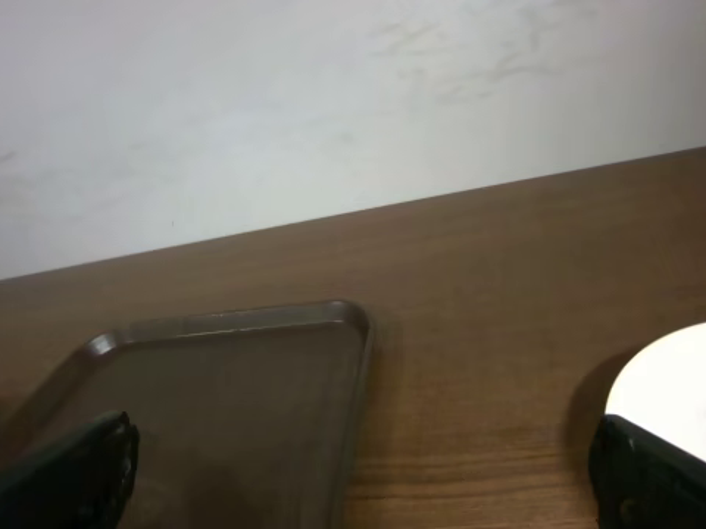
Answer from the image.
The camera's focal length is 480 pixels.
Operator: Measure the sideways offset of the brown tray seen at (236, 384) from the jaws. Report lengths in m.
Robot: Around 0.102 metres left.
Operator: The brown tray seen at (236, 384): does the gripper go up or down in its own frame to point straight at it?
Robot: It's down in the gripper's frame.
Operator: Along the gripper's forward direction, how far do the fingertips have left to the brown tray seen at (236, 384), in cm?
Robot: 23.5 centimetres in the pointing direction.
